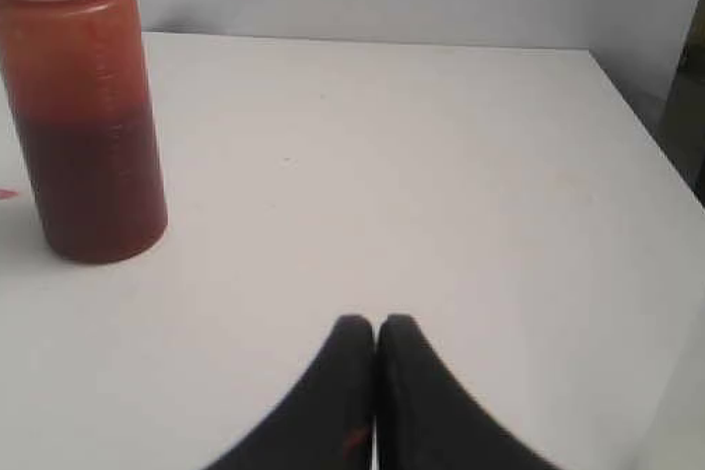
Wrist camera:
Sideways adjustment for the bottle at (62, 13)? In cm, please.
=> 13.8 cm to the left, approximately.
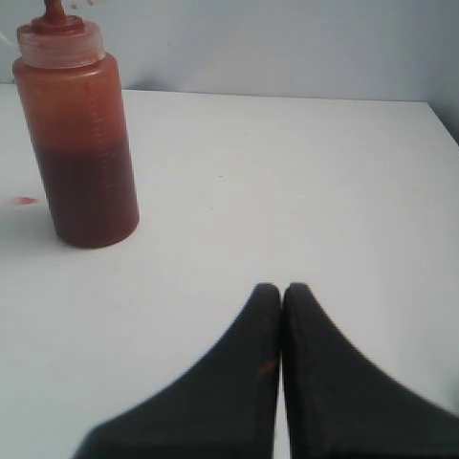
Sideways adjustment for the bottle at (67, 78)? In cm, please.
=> 13.8 cm to the left, approximately.
